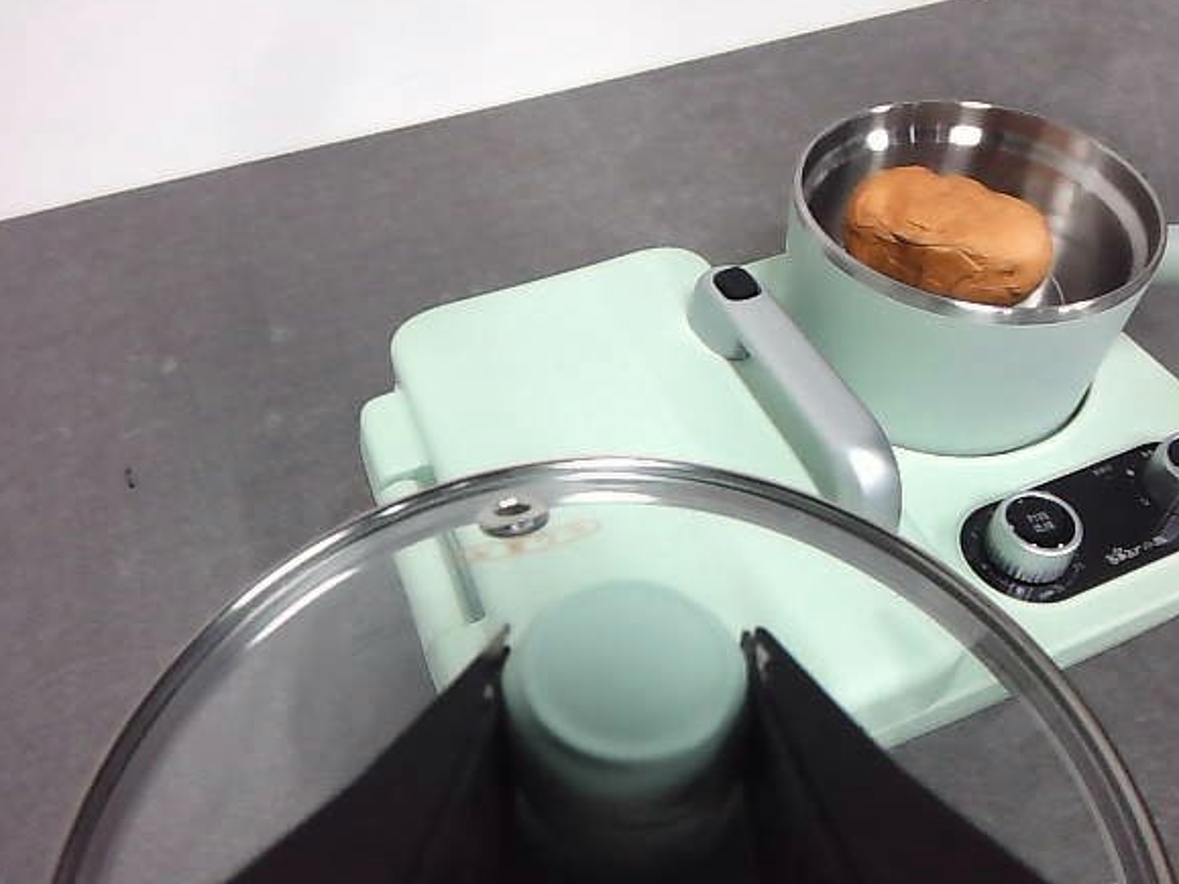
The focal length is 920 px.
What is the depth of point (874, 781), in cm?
8.3
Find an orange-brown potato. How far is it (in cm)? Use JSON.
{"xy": [947, 237], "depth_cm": 40.5}
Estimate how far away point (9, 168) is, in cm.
62.3
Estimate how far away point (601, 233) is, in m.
0.626
